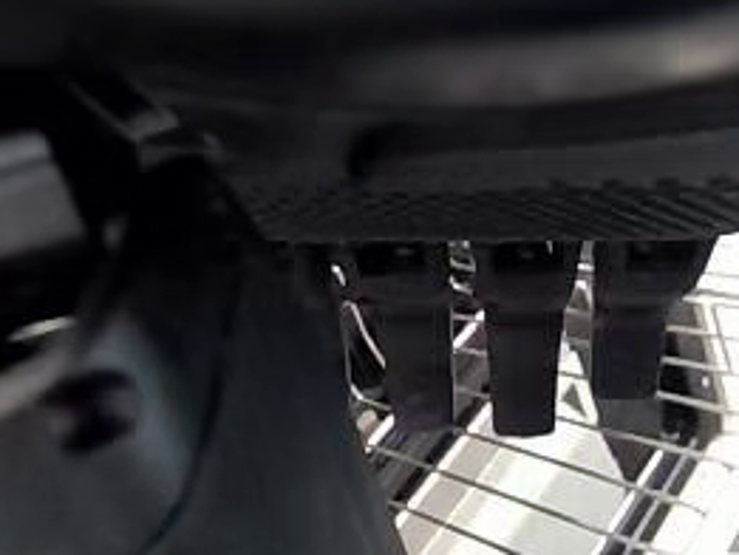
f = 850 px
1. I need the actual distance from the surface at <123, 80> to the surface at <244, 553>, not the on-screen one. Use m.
Roughly 0.035 metres.
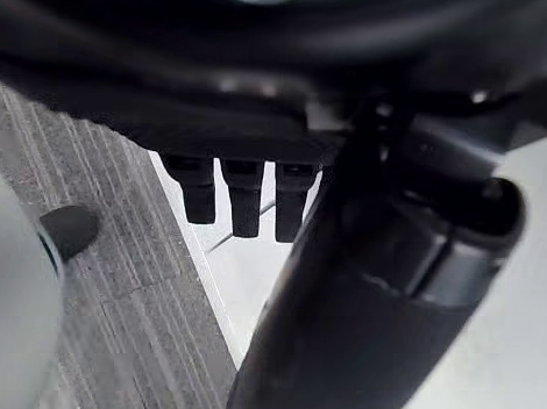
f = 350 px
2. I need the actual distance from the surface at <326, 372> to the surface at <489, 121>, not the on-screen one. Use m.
Roughly 0.048 metres.
